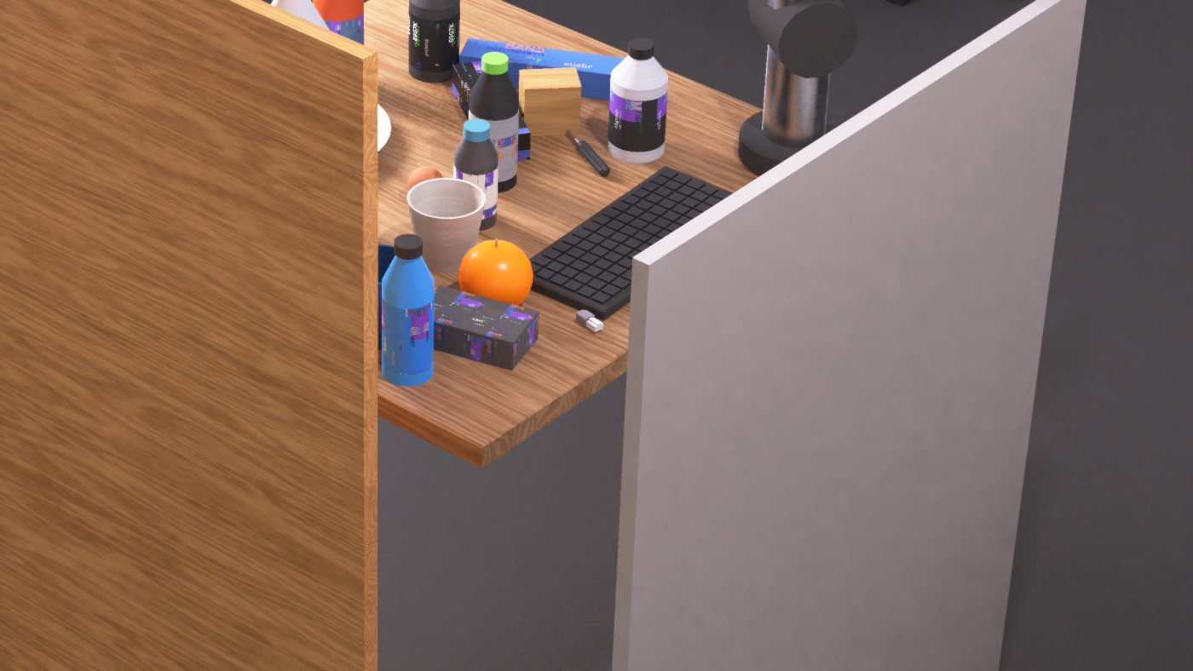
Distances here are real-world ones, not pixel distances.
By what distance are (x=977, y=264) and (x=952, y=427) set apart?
0.215 meters

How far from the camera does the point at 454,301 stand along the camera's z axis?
3.646 meters

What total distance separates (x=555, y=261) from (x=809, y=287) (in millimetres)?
393

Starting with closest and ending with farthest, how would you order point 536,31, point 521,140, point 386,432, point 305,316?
point 305,316 → point 521,140 → point 536,31 → point 386,432

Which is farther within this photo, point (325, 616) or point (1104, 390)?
point (1104, 390)

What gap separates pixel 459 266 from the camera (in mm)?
3762

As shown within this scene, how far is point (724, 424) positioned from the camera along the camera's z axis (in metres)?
3.437

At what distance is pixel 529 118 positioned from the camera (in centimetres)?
401.0

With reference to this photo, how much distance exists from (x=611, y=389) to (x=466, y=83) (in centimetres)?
96.1

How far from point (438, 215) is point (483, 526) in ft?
3.009

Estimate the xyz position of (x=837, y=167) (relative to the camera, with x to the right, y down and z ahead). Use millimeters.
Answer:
(245, -171, 3421)

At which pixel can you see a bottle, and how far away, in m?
(407, 315), 3.524 m

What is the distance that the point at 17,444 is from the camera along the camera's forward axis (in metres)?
3.684

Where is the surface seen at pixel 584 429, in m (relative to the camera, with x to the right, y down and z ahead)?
(-0.018, 0.135, 4.823)

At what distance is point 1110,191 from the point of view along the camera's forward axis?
17.832 feet

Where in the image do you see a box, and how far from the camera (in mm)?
(482,328), 3605 mm

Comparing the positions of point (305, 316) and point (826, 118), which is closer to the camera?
point (305, 316)

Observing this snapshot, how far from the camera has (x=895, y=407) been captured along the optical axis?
3.737 metres

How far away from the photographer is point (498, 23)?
13.966 ft
